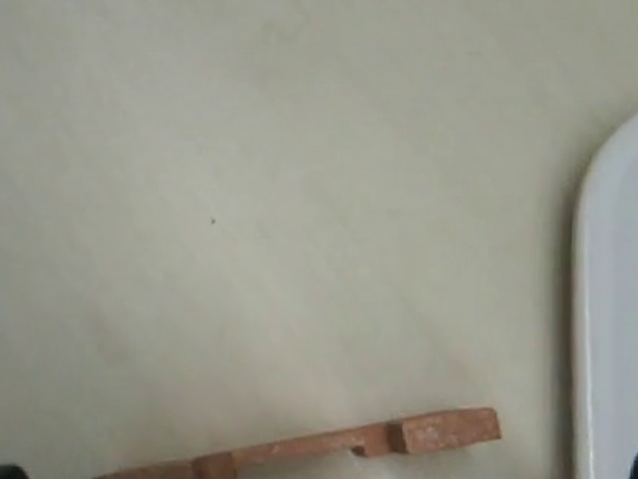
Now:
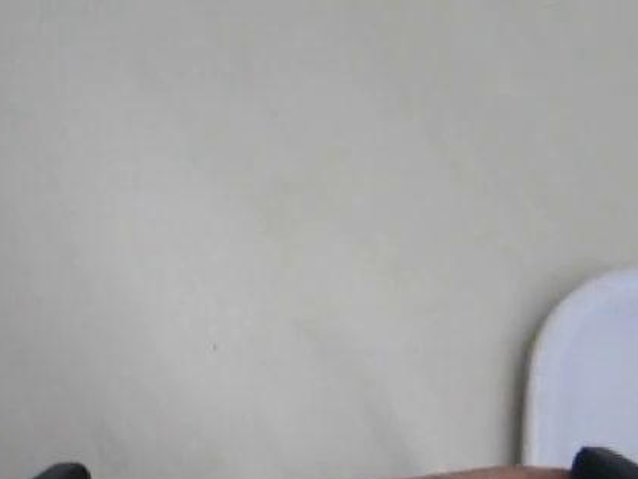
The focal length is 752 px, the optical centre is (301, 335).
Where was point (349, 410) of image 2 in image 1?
[370, 282]
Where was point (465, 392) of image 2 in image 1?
[500, 253]
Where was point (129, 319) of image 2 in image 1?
[114, 195]
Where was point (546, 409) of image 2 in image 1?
[593, 264]
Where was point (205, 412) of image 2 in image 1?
[209, 294]
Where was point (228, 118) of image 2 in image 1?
out of view
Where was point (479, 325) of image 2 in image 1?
[512, 176]
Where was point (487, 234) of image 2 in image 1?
[516, 71]
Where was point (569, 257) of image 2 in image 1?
[613, 91]
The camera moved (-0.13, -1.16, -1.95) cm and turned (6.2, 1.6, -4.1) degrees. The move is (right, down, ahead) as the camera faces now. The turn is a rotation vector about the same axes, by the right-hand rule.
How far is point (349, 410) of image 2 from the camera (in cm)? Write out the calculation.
Same point in image 1: (370, 282)
Lens distortion: small
Corrected for the turn = (370, 282) rotated by (-6.2, -1.6, 4.1) degrees = (349, 368)
Shift in y = 368 - 410 = -42 px
Pixels from centre = 368 - 335 = 33 px
Depth = (focal length * move down - pixels from centre * move ahead) / shift = (752 * (-1.16) - 33 * (-1.95)) / (-42) = (-872.32 - (-64.35)) / (-42) = -807.97 / (-42) = 19.2 cm
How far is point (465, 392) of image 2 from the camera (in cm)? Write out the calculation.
Same point in image 1: (500, 253)
Lens distortion: small
Corrected for the turn = (500, 253) rotated by (-6.2, -1.6, 4.1) degrees = (479, 348)
Shift in y = 348 - 392 = -44 px
Pixels from centre = 348 - 335 = 13 px
Depth = (focal length * move down - pixels from centre * move ahead) / shift = (752 * (-1.16) - 13 * (-1.95)) / (-44) = (-872.32 - (-25.35)) / (-44) = -846.97 / (-44) = 19.2 cm
